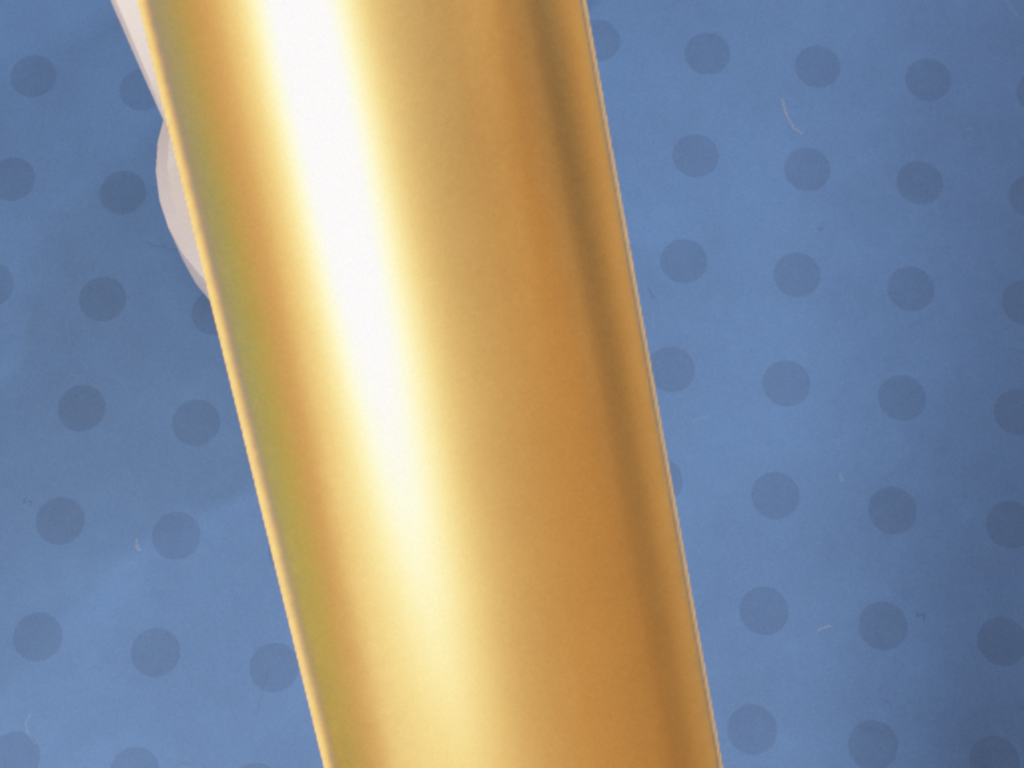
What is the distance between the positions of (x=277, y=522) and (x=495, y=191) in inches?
2.48

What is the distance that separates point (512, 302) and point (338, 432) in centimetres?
3.0

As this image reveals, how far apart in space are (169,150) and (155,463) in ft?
0.31

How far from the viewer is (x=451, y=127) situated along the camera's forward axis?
28.4cm

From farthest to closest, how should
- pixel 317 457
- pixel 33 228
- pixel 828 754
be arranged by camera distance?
pixel 33 228 > pixel 828 754 > pixel 317 457

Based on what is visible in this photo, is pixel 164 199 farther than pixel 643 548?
Yes

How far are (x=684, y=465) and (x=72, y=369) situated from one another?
7.41 inches

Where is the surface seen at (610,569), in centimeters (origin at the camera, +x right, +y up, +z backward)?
(1.4, -2.7, -31.1)

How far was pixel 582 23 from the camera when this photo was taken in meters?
0.30

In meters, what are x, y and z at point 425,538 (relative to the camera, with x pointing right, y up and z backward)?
(-0.012, -0.021, -0.301)

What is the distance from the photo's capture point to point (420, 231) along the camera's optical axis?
0.29m

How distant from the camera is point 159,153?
0.65 metres

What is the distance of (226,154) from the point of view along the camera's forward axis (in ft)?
0.96

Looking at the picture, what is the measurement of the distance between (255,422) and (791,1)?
0.42m

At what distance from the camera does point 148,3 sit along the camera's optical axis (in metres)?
0.30

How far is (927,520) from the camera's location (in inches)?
25.55

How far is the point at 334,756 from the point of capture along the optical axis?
0.33 m

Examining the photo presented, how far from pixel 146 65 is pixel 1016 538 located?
314 mm

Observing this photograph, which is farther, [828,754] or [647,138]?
[647,138]

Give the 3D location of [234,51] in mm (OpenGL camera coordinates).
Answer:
(-36, 43, -283)

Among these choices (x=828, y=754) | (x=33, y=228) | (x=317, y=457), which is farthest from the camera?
(x=33, y=228)

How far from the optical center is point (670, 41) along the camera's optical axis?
2.271 ft
